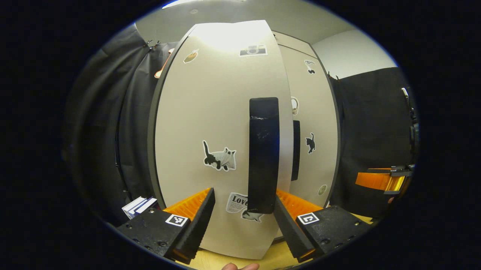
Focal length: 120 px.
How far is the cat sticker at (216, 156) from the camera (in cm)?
15.9
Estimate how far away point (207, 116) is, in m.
0.159
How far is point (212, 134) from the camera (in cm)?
15.6
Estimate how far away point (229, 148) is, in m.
0.150
